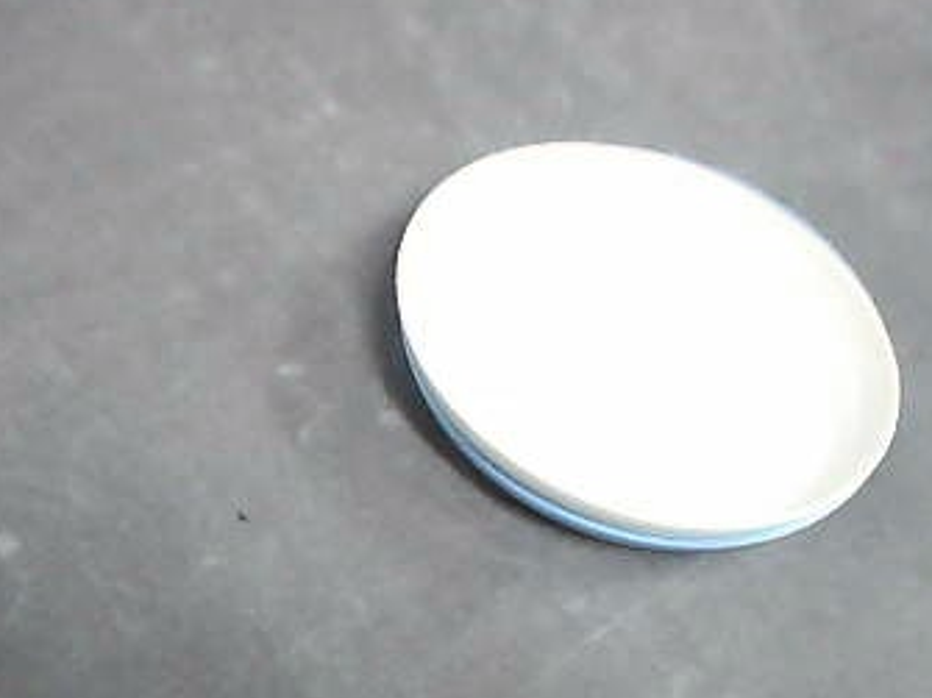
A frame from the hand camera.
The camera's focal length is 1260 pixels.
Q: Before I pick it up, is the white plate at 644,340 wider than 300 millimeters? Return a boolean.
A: False
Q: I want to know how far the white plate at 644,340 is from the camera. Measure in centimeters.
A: 51.8 centimeters
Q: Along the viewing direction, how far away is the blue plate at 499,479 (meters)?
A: 0.460 meters
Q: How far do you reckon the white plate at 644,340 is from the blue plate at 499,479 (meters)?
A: 0.102 meters
